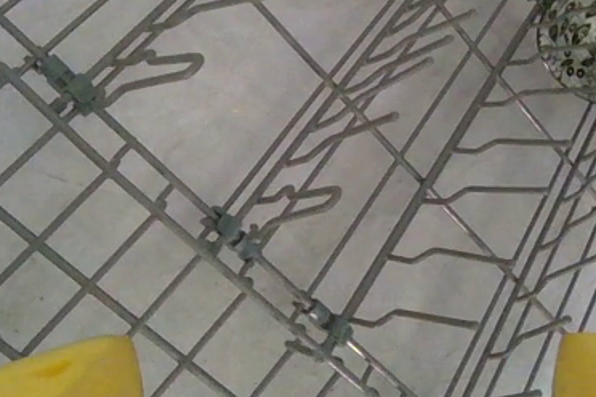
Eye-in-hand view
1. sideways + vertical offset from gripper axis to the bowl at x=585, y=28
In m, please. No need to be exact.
0.18 m right, 0.06 m down.
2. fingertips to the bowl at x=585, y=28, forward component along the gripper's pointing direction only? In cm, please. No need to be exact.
Approximately 38 cm.
